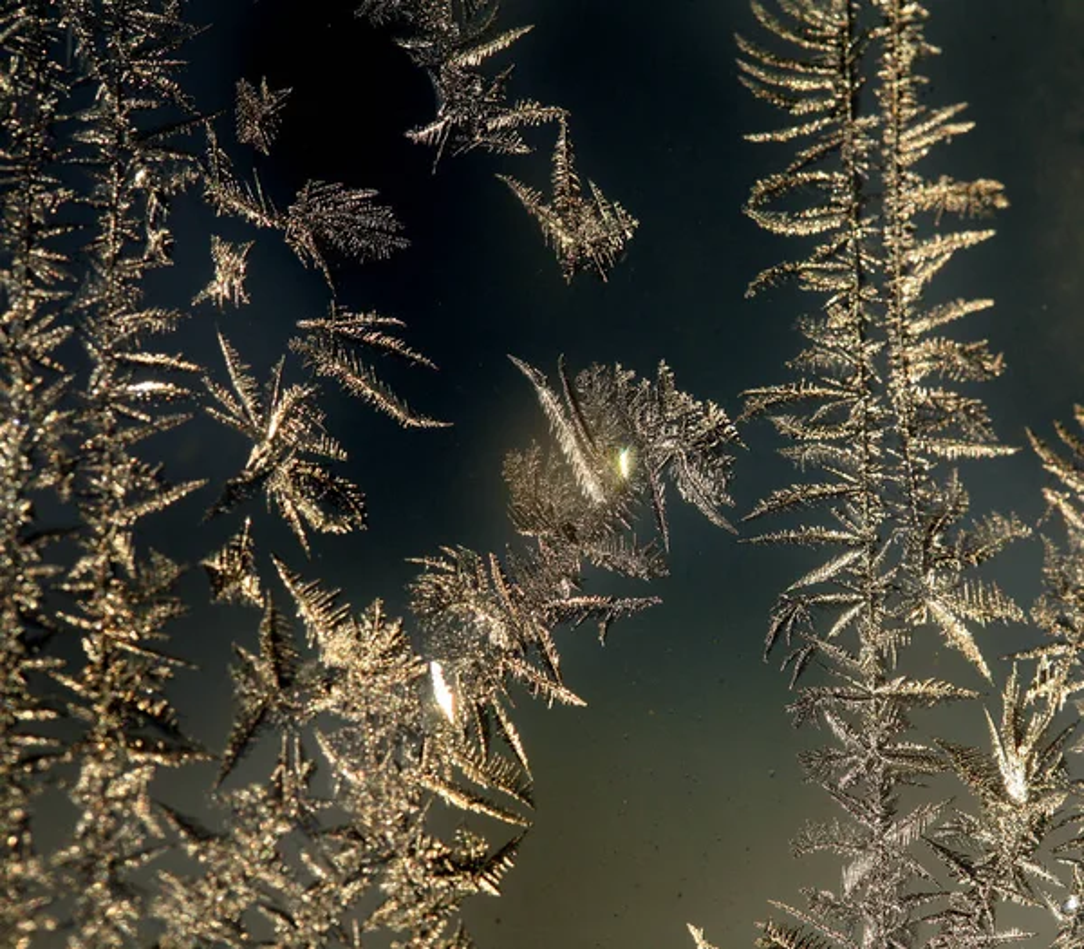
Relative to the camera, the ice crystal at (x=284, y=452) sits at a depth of 10.4 cm.
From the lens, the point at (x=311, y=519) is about 10.5 cm away.
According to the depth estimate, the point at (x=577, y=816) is 10.7 cm from the camera.
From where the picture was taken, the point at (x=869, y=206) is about 10.2 cm away.
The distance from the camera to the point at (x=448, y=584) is 10.6 cm.
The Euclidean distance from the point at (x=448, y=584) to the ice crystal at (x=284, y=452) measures 1.5 cm.
